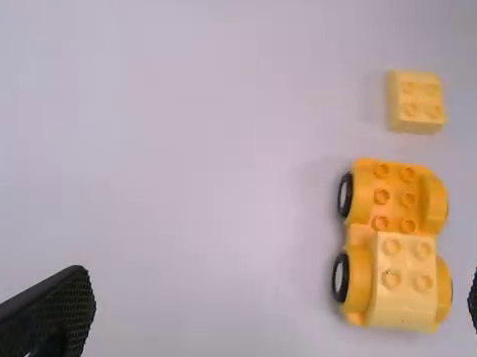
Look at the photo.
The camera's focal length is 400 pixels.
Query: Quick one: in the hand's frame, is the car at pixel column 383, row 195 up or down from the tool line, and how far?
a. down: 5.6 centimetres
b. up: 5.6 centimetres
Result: a.
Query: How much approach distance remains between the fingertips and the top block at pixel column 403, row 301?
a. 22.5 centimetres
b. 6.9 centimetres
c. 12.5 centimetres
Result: b.
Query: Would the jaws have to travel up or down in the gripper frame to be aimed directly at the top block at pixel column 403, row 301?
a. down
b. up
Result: a.
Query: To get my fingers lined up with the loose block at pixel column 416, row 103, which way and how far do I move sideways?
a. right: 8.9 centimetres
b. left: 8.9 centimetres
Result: a.
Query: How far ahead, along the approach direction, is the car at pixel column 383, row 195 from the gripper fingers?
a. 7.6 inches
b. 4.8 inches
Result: b.
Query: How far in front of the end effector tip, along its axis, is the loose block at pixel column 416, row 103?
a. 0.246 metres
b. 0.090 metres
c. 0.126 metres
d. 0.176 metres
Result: d.
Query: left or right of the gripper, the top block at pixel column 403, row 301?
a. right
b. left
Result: a.
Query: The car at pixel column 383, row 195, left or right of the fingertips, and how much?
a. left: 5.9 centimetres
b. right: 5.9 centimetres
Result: b.
